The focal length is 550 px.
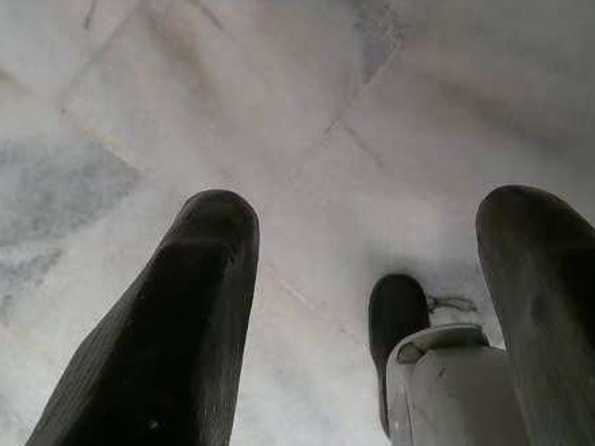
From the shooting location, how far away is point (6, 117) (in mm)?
692

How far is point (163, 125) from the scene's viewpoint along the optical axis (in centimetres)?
67.7

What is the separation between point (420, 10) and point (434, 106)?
0.119 meters

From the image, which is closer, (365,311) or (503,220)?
(503,220)

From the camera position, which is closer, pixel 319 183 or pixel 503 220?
pixel 503 220

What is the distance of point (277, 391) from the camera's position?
0.667 metres

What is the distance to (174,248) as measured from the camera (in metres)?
0.076

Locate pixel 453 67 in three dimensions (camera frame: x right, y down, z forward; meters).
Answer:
(0.188, -0.188, 0.645)

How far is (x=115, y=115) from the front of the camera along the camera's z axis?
0.681 metres

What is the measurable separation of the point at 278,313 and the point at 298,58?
307 mm

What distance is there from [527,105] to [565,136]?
0.059 m

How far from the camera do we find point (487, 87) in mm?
642

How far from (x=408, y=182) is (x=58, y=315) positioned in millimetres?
452

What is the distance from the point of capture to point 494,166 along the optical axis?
0.644 meters

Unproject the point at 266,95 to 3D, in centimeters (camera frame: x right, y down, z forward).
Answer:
(-3.7, -15.5, 66.5)

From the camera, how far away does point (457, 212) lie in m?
0.647

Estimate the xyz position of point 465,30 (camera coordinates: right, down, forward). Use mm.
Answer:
(203, -233, 642)

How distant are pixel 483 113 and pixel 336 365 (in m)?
0.348

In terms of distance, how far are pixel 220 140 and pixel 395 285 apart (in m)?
0.270

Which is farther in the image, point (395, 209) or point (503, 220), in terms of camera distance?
point (395, 209)

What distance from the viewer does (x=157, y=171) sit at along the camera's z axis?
0.676 meters
